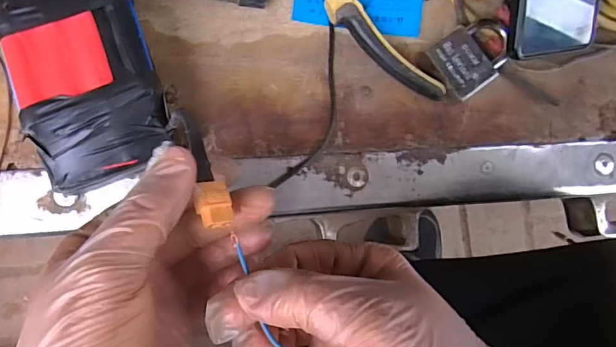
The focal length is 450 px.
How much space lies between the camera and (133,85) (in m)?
0.23

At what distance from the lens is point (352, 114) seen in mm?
331

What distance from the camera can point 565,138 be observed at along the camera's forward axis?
0.37 m

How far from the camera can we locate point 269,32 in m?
0.32

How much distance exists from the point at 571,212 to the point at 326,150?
10.36 inches

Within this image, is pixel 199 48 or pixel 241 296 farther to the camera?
pixel 199 48

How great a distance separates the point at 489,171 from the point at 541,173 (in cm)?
4.4

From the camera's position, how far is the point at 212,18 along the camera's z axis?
0.31 meters

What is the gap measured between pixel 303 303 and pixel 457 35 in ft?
0.82

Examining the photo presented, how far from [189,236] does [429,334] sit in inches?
4.44

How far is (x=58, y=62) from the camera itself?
0.23 meters

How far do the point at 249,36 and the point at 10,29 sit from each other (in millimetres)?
154

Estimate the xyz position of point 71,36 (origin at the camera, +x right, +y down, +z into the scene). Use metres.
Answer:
(-0.129, -0.075, 0.229)

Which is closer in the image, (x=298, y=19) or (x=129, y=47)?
(x=129, y=47)

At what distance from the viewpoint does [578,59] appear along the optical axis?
14.95 inches

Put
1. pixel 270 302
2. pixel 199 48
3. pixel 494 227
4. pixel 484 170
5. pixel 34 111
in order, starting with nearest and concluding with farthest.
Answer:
pixel 270 302
pixel 34 111
pixel 199 48
pixel 484 170
pixel 494 227

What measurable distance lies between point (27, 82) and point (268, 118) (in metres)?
0.15

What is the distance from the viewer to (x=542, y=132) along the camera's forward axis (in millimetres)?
367

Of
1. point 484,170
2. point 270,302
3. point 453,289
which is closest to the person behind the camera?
point 270,302

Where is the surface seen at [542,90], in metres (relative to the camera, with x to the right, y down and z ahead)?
(0.179, -0.065, 0.369)

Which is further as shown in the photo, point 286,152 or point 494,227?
point 494,227

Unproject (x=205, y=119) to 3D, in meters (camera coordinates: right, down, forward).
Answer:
(-0.072, -0.037, 0.304)

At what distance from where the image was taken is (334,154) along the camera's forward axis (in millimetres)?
328
